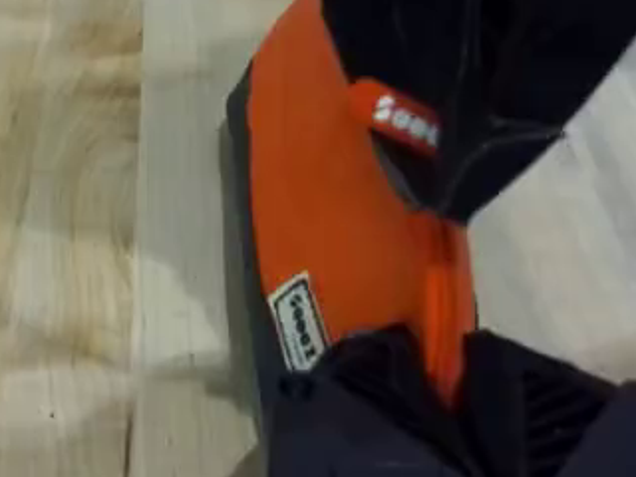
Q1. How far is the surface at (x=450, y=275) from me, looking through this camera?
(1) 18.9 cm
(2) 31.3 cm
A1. 1

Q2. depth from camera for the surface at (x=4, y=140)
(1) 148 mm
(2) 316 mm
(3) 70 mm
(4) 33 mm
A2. 2

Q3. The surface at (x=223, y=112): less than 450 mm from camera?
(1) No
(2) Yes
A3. 2

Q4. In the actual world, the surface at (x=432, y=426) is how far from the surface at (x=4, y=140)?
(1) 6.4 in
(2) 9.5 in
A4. 2

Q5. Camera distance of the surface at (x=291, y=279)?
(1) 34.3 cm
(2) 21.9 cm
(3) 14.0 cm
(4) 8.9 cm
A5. 2

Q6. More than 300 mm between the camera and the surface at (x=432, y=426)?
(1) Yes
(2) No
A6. 2

